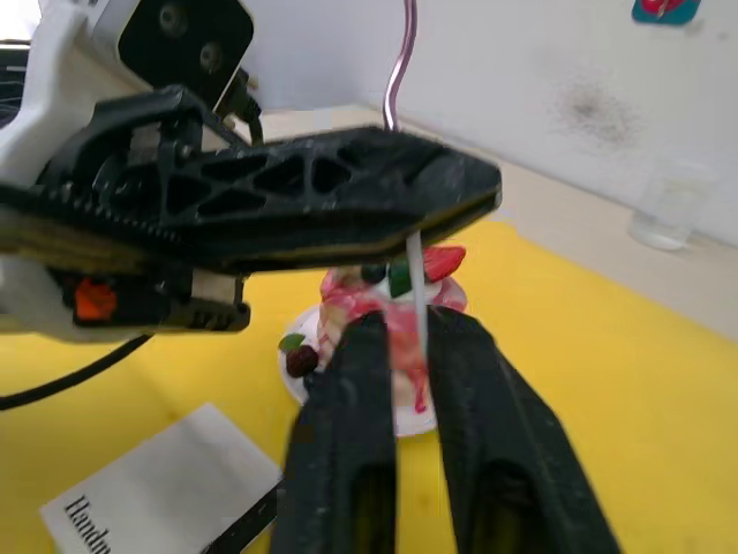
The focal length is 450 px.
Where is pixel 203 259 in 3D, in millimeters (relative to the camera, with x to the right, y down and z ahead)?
(-39, -4, 106)

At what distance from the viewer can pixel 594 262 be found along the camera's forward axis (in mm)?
492

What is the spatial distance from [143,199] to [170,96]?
0.03 metres

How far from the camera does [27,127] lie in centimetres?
11.0

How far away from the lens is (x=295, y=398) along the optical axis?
0.25m

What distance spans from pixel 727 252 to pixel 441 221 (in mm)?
644

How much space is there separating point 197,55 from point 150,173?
5.5cm

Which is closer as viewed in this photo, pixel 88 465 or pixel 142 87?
pixel 142 87

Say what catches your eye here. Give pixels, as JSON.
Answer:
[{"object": "cake", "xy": [403, 331]}]

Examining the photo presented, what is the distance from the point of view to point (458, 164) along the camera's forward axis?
90 millimetres

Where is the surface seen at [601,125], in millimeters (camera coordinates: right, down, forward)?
(339, -219, 643)

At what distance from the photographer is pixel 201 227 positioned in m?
0.10

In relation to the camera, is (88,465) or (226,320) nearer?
(226,320)

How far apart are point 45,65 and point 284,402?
0.20m

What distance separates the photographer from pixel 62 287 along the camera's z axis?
0.11 m

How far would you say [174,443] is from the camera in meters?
0.22

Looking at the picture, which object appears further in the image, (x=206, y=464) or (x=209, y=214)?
(x=206, y=464)

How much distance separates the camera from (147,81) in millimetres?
129
